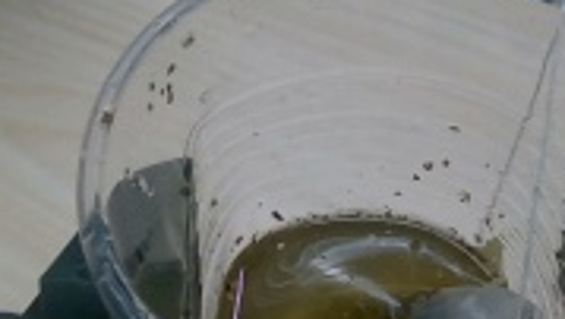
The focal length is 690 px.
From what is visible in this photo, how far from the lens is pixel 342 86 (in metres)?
0.100

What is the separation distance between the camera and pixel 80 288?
70 millimetres

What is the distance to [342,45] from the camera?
0.312ft

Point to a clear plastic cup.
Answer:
(396, 257)

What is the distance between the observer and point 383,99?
102mm

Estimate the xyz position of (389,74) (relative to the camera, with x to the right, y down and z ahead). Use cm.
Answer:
(1.6, -1.2, 9.8)

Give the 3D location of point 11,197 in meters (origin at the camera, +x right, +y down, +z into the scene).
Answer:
(-0.084, 0.012, 0.217)

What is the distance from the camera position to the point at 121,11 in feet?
0.902

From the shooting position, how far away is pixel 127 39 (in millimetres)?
264

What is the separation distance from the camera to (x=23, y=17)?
27.3 centimetres

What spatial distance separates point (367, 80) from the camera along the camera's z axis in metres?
0.099
